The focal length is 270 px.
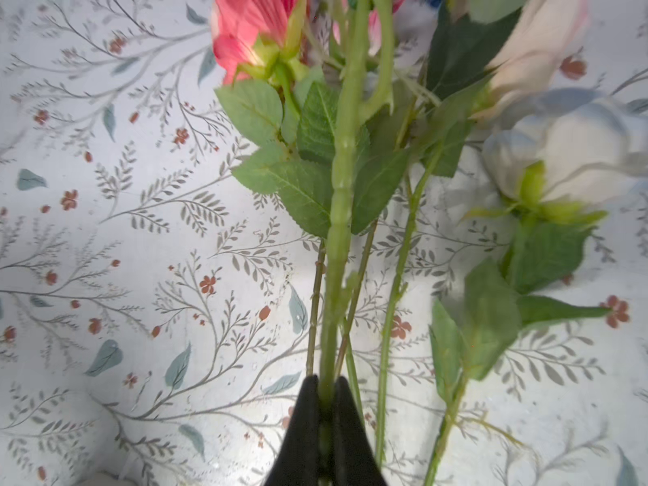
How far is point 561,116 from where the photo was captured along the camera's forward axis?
0.129m

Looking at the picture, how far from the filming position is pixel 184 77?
223 millimetres

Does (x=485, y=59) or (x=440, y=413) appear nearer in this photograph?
(x=485, y=59)

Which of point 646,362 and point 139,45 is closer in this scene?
point 646,362

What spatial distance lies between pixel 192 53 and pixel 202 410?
0.858ft

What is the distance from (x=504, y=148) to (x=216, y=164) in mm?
195

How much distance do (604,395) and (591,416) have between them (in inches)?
0.54

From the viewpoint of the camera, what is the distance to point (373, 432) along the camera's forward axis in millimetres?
177

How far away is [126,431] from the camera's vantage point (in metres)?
0.201

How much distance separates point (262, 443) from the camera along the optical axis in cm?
18.6

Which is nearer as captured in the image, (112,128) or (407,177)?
(407,177)

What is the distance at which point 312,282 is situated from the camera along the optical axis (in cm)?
19.1

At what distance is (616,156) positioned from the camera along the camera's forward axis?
126 mm

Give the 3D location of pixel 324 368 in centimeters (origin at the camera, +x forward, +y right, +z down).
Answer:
(7.9, 0.0, 3.4)

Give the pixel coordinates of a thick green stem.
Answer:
[341,189]

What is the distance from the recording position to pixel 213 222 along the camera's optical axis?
20.7 cm

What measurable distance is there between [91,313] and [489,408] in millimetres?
289

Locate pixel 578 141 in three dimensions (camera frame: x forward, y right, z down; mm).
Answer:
(129, 123, -46)
